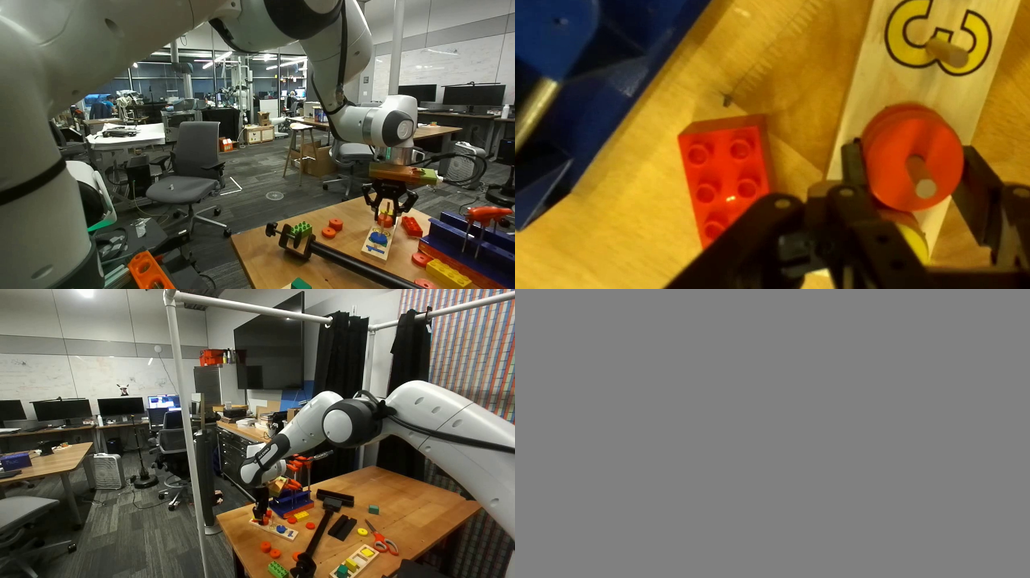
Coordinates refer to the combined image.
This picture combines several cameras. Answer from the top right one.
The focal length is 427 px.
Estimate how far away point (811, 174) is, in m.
0.188
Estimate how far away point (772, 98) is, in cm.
17.9
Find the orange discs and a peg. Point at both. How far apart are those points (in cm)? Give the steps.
Orange discs: pixel (896, 158), depth: about 15.6 cm
Peg: pixel (925, 187), depth: about 14.7 cm
Gap across the image: about 1.3 cm
Depth gap = 15.6 - 14.7 = 0.9 cm
Total distance = sqrt(gap across the image^2 + depth gap^2) = sqrt(1.3^2 + 0.9^2) = 1.6 cm
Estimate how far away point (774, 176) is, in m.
0.183
